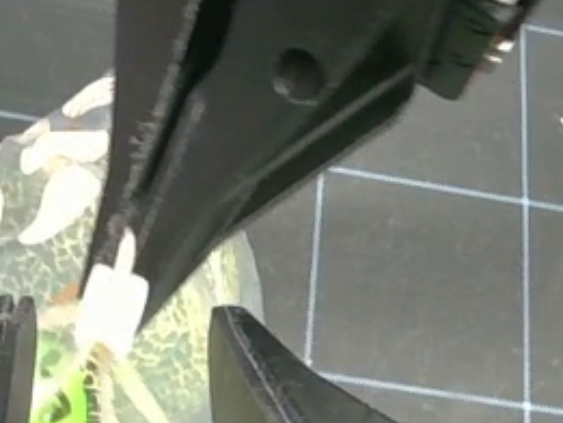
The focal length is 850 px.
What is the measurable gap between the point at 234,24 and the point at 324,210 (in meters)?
0.307

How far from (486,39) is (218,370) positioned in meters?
0.072

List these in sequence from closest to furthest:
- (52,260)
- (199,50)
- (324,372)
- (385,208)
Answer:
(199,50), (52,260), (324,372), (385,208)

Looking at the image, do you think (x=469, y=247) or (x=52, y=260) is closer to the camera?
(x=52, y=260)

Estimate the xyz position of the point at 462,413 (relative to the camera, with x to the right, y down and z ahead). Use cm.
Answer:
(8.4, 9.5, 41.8)

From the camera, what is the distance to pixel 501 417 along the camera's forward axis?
422 millimetres

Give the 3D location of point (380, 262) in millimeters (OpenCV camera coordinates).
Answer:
(47, 25, 431)

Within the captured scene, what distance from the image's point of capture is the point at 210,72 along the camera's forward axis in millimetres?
141

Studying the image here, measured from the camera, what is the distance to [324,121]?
0.516 feet

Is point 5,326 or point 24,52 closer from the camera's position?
point 5,326

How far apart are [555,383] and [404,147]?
0.447 feet

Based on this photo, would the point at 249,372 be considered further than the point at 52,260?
No

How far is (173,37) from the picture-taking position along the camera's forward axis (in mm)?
133

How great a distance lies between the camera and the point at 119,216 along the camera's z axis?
158 millimetres

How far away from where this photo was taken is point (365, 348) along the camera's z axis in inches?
16.33

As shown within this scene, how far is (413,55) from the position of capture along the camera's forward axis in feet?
0.519

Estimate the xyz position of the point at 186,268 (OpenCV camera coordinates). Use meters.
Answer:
(-0.019, 0.012, 0.171)

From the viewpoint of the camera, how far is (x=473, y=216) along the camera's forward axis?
1.486ft

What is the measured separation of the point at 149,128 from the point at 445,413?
0.308 meters

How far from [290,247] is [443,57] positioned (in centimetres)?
26.1

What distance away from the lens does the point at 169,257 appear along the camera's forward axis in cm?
15.8

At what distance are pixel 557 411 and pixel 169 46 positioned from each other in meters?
0.354

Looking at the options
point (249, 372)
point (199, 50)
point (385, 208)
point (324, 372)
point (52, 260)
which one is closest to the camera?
point (249, 372)
